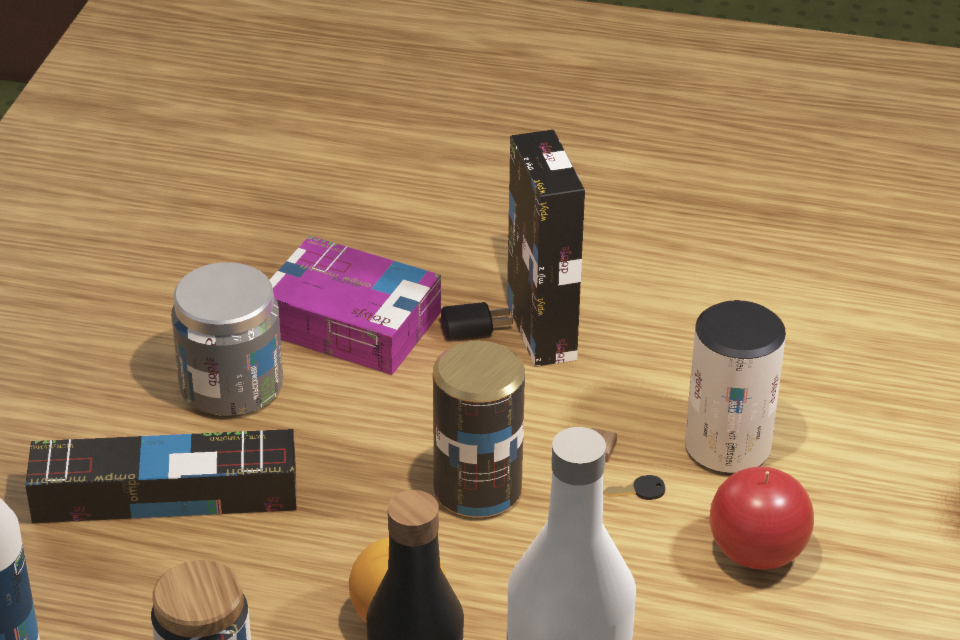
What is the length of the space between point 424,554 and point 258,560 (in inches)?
12.19

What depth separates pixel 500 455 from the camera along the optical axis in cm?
152.0

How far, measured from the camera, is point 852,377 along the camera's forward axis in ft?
5.529

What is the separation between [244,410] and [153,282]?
0.194 m

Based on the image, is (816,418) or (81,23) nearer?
(816,418)

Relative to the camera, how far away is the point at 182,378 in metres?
1.636

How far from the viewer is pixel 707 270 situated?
1792 millimetres

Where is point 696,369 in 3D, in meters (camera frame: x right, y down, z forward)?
(0.160, 0.036, 1.555)

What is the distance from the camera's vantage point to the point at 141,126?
1955 millimetres

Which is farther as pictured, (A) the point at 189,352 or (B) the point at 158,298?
(B) the point at 158,298

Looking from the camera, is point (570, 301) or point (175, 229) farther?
point (175, 229)

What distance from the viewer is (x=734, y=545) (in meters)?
1.489

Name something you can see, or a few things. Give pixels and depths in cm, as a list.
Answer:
- charger [471,320]: 170.8 cm
- key [640,488]: 158.0 cm

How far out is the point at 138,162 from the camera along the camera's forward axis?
6.265 feet

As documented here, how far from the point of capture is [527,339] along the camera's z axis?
1.701 meters

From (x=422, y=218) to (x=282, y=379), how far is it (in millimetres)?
252

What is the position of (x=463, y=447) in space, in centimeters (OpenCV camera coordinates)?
(-1.2, 9.1, 151.2)

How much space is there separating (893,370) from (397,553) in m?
0.595
